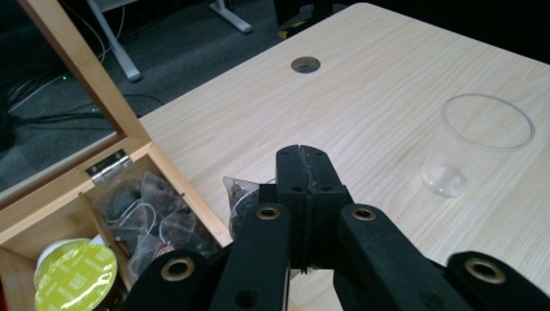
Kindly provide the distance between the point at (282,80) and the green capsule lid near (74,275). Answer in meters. Approx. 0.364 m
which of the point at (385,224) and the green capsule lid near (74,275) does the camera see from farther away The green capsule lid near (74,275)
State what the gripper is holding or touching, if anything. The gripper's jaws look closed, and a clear plastic packet is right behind them, but it isn't clear whether they are gripping it.
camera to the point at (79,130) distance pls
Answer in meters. Approx. 1.449 m
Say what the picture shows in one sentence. The picture shows a black gripper above a pale wooden table, with an open compartmented wooden box on the left and a transparent cup on the right.
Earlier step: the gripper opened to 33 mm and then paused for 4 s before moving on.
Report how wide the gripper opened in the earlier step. The gripper opened to 33 mm.
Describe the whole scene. A black gripper reaches over a light wood-grain table with a clear plastic cup on the right and a round hole near the far edge. On the left is an open wooden box with compartments, holding clear plastic packets with dark contents and a round item with a green top. Behind the table are a dark carpet, cables and pale furniture legs.
